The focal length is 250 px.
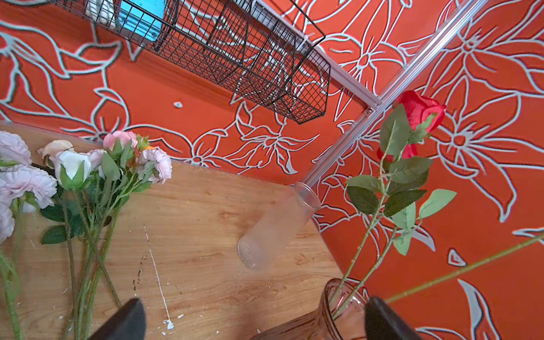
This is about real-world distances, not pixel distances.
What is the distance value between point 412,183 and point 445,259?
47.0 cm

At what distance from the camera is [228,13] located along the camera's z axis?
18.74 inches

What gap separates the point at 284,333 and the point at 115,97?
51.2 cm

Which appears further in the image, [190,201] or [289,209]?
[190,201]

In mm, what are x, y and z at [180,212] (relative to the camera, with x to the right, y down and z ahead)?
(-202, 86, 535)

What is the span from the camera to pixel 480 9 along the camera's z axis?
0.715 meters

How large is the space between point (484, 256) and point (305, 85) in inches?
22.60

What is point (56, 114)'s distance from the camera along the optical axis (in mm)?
466

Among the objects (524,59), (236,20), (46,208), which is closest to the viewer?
(46,208)

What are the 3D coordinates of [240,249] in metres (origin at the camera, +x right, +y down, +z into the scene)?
(-0.073, 0.166, 0.560)

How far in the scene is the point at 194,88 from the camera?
0.558m

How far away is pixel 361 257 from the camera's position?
0.826 metres

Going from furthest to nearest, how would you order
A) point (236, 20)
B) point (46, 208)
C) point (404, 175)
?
point (236, 20), point (46, 208), point (404, 175)

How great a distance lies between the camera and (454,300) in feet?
2.133

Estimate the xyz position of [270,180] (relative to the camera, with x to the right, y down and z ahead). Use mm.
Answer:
(-8, 34, 911)

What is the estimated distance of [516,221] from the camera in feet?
1.967

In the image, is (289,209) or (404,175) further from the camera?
(289,209)

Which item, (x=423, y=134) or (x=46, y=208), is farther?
(x=46, y=208)

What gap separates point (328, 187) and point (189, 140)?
1.772 feet

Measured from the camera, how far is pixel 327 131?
862 millimetres

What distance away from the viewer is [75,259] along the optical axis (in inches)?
13.76

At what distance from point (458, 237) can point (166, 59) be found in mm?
787

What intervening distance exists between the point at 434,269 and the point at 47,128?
0.955 m
